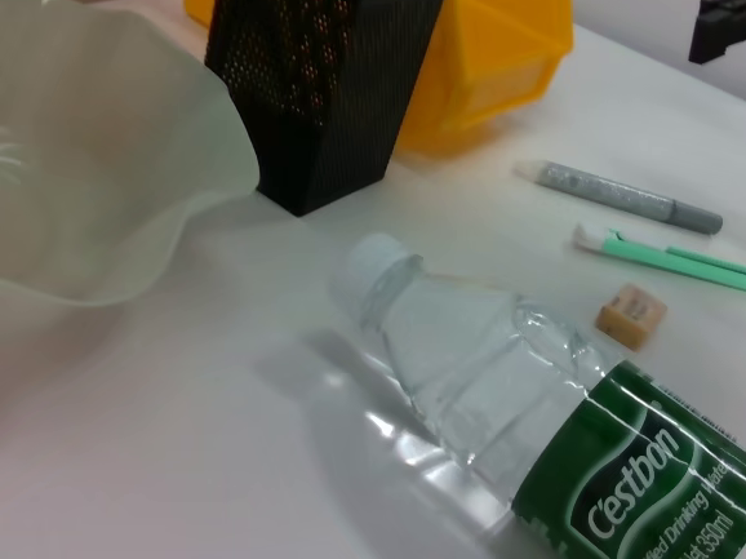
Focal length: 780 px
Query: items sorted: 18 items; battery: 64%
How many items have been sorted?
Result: 18 items
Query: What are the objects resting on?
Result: a white tabletop
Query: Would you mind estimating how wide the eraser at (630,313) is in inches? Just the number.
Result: 0.9
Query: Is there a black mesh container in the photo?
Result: Yes, there is a black mesh container near the top.
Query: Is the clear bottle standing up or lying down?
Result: lying on its side
